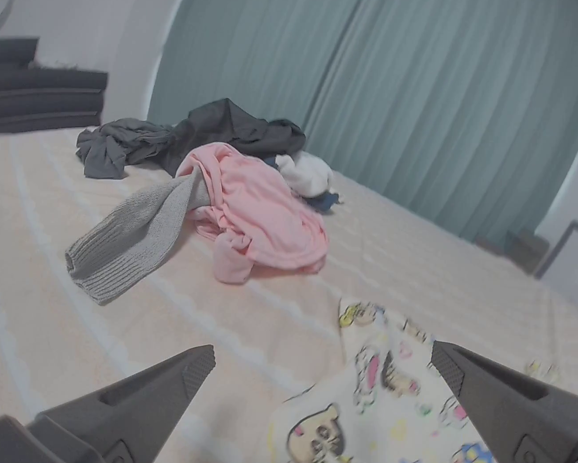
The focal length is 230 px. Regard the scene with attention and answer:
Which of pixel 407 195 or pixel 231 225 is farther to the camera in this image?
pixel 407 195

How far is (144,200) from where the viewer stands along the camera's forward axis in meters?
0.251

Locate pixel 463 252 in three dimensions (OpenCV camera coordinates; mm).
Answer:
(713, 87, 776)

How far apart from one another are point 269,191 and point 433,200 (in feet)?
4.379

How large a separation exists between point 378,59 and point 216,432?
1.648 metres

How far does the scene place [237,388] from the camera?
0.158 meters

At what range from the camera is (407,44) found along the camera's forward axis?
1019 millimetres

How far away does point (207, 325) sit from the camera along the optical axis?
0.201 m

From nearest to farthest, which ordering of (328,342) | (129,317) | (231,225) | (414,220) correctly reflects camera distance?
1. (129,317)
2. (328,342)
3. (231,225)
4. (414,220)

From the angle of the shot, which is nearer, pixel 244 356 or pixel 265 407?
pixel 265 407

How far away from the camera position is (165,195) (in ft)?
0.898

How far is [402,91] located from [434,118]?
0.835 ft

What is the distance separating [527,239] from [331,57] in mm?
1753

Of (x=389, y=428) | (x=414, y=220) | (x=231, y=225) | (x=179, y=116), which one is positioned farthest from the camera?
(x=179, y=116)

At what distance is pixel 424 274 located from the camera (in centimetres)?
46.4

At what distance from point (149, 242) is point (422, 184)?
145.0cm

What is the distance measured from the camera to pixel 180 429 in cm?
11.8

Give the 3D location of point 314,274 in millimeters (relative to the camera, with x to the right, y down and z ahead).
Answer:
(36, 62, 328)

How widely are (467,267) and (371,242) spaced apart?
432 millimetres

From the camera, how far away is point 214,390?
0.498 ft

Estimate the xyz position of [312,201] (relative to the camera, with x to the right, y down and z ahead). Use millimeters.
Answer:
(50, -65, 500)

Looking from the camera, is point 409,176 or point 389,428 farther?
point 409,176

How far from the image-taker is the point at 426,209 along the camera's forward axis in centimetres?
130.2
